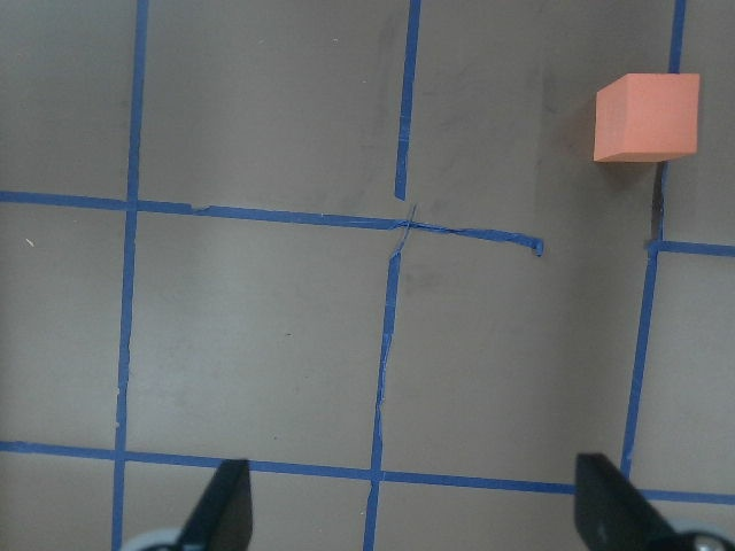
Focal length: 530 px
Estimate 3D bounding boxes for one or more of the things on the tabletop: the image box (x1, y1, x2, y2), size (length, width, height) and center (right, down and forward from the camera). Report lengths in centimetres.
1. orange cube: [594, 73, 701, 162], [6.5, 6.2, 6.0], [23.2, -12.8, 45.2] cm

